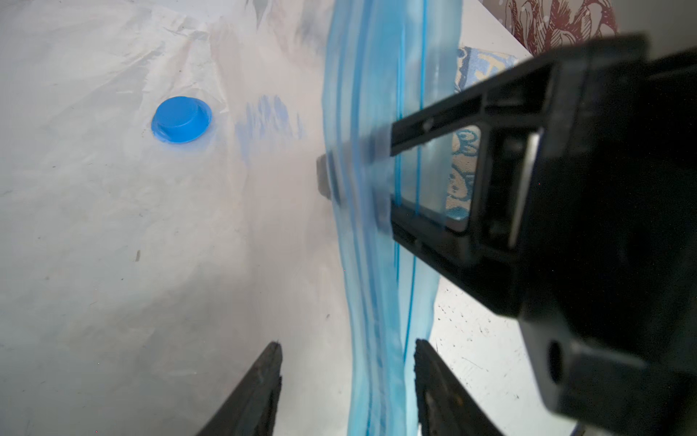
Of point (230, 120) and point (146, 363), the more distant from the viewpoint is point (230, 120).
Point (134, 22) lies at roughly 10.9 inches from the camera.
The depth of point (480, 399) is 7.9 inches.
